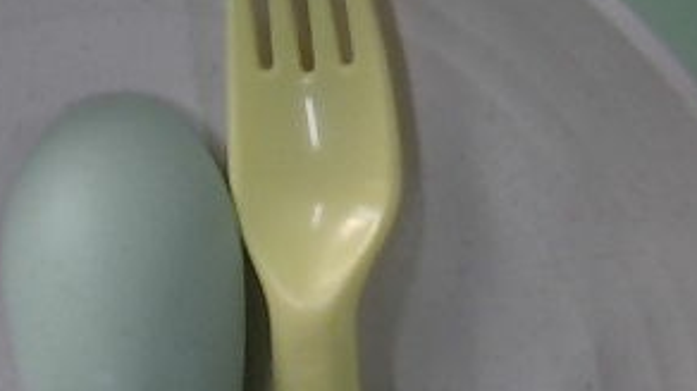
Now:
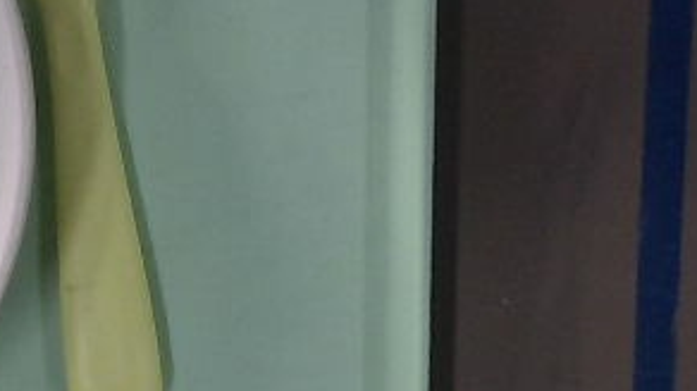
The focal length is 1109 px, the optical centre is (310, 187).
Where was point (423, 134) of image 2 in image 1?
out of view
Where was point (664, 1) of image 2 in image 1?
out of view
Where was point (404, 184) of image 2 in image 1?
out of view
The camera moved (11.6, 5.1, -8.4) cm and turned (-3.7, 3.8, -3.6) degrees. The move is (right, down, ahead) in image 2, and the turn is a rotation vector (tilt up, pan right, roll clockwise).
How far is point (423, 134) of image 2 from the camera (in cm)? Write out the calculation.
Match in image 1: out of view, so can't triangulate
Estimated depth ≈ 25.4 cm
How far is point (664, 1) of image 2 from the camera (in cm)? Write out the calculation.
Match in image 1: out of view, so can't triangulate
Estimated depth ≈ 25.4 cm
